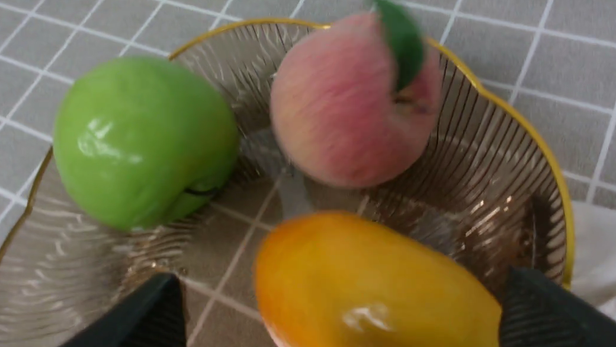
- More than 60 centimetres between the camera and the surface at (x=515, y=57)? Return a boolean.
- False
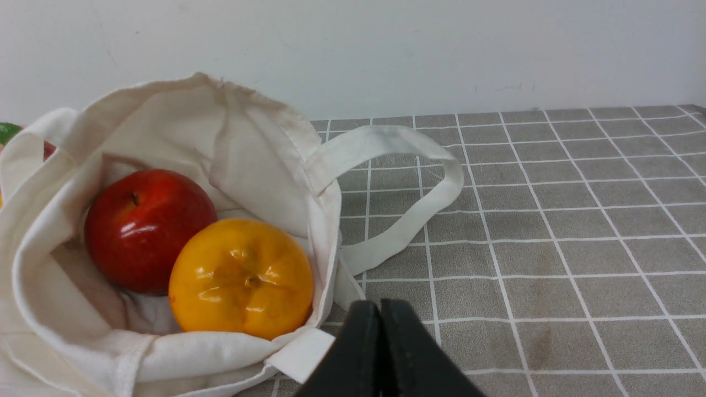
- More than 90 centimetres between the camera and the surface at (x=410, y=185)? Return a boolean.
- False
